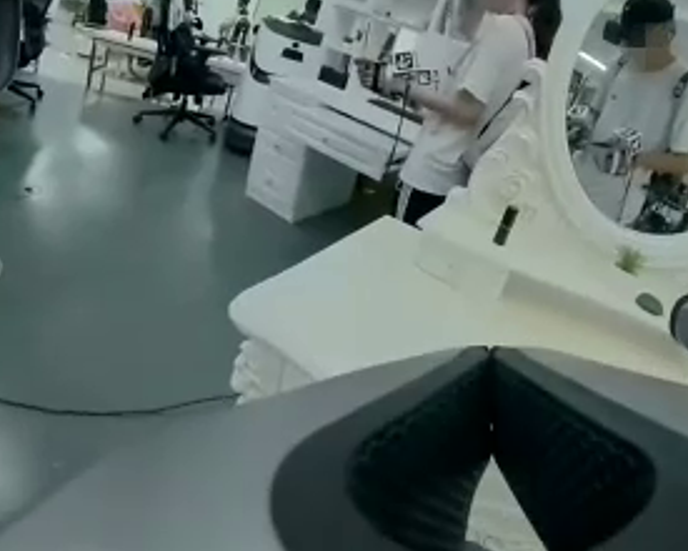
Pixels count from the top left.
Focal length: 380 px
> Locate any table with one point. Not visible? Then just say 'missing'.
<359, 314>
